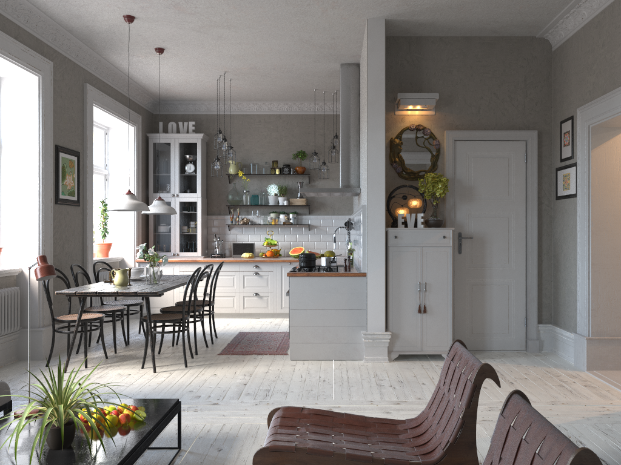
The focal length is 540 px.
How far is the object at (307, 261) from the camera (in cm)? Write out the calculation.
Endpoints: (298, 260), (315, 260)
Actual size ≈ 17.4 cm
Size in pixels = 315 − 298 = 17 px
Distance from the camera = focal length × actual size / size in pixels = 540 × 17.4 / 17 = 552.7 cm
